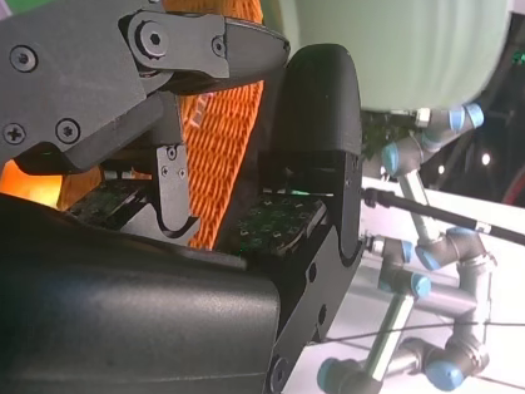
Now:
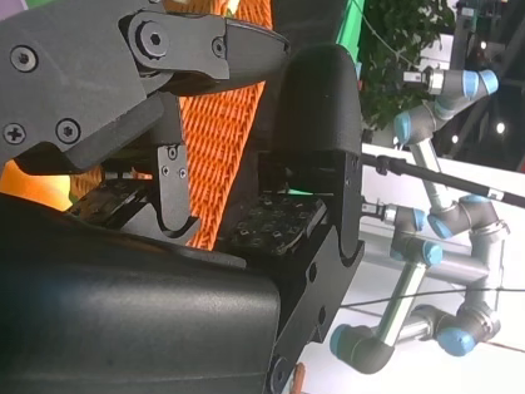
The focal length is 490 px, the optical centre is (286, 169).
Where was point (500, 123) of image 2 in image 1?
[485, 155]
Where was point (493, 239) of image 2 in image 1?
[480, 270]
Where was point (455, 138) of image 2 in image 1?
[441, 169]
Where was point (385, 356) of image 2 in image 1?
[373, 391]
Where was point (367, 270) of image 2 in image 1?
[355, 302]
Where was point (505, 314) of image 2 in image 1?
[493, 348]
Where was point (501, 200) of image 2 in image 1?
[489, 233]
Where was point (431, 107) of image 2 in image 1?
[418, 139]
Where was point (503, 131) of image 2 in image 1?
[488, 162]
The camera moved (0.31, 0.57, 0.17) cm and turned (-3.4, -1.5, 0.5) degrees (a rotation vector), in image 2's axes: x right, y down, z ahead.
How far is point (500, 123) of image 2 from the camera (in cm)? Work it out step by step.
Match in image 1: (485, 155)
Lens distortion: small
Without the rotation = (485, 155) rotated by (3.4, 1.5, -0.5) degrees = (501, 124)
Parallax in x = 501 − 500 = 1 px, too small to triangulate
Depth by eye ≈ 554.8 cm
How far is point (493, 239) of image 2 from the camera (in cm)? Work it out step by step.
Match in image 1: (480, 270)
Lens distortion: small
Without the rotation = (480, 270) rotated by (3.4, 1.5, -0.5) degrees = (494, 239)
Parallax in x = 494 − 493 = 1 px, too small to triangulate
Depth by eye ≈ 176.5 cm
